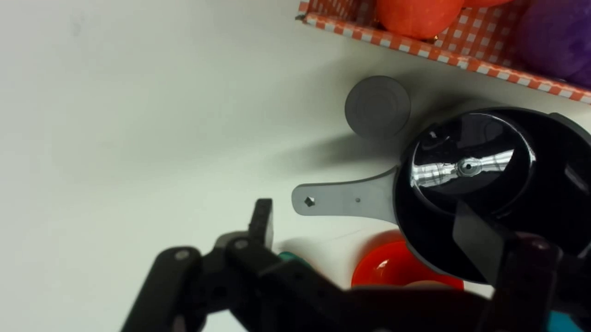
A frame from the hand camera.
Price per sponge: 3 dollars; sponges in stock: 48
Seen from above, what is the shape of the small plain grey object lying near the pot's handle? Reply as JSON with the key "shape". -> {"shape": "round"}
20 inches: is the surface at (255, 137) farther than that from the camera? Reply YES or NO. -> NO
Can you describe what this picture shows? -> A black gripper reaches over a white surface holding a black pot with a grey handle, a round grey object, a red bowl and a checkered basket with colourful items in it.
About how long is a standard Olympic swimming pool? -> A standard Olympic swimming pool is 50 metres long.
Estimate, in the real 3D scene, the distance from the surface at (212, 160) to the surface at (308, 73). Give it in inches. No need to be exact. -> around 5 inches
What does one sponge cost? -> 3 dollars
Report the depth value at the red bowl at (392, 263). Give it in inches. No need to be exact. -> around 12 inches
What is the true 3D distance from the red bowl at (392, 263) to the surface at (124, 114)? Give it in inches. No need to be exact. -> around 11 inches
